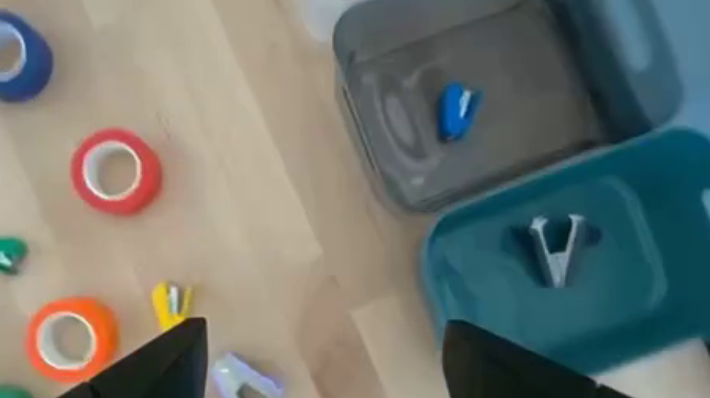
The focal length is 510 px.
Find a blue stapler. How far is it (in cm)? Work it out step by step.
Pixel: (457, 109)
Edges: (442, 140), (465, 85)
Span in the image = sqrt((465 - 442)^2 + (140 - 85)^2) = 60 px
Actual span ≈ 4.3 cm
Depth = focal length * actual span / span in the image = 510 * 4.3 / 60 = 36.5 cm
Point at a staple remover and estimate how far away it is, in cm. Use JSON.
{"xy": [556, 263], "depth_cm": 37.7}
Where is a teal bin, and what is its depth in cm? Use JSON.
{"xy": [600, 247], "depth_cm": 38.9}
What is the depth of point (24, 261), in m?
0.40
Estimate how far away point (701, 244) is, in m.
0.35
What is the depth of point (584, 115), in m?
0.39
